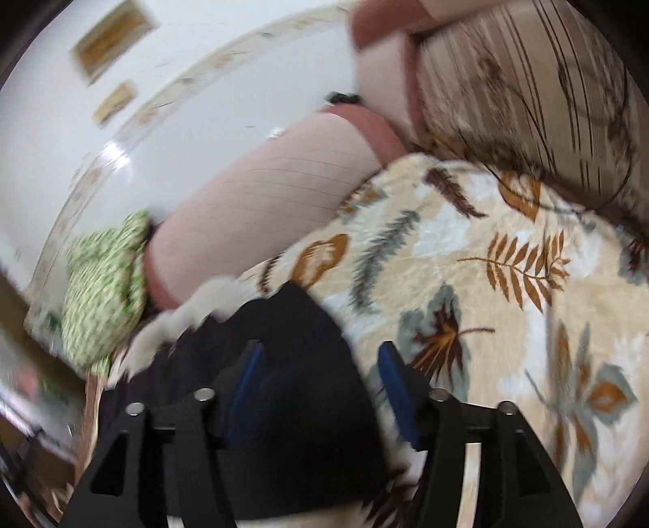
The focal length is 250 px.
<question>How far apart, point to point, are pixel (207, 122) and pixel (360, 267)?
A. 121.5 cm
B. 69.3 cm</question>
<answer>B. 69.3 cm</answer>
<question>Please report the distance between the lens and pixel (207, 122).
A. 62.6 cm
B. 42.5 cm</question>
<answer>A. 62.6 cm</answer>
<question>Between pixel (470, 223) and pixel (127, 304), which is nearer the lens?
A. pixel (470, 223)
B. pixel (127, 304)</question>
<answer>A. pixel (470, 223)</answer>
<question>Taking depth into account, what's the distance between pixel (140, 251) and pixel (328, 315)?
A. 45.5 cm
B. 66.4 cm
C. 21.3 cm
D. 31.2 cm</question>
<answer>B. 66.4 cm</answer>
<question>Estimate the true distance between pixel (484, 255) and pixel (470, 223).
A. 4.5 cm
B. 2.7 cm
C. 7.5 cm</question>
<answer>C. 7.5 cm</answer>
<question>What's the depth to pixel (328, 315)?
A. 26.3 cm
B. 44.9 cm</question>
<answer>A. 26.3 cm</answer>
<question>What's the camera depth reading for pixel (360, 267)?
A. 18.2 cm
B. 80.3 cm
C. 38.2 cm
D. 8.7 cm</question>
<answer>C. 38.2 cm</answer>
